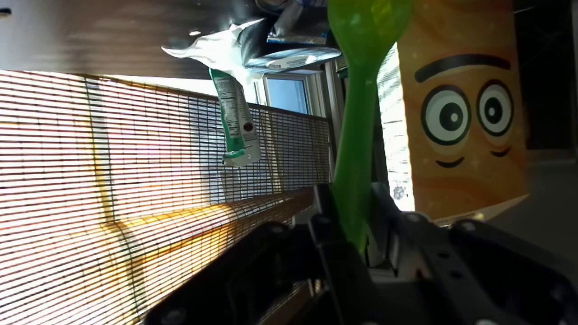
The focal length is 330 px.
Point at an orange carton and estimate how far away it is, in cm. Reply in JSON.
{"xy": [463, 113], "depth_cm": 39.5}
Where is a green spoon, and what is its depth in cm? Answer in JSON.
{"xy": [357, 113], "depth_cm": 16.1}
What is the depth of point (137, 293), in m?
1.09
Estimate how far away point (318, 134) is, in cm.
207.3
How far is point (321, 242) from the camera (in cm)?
10.8
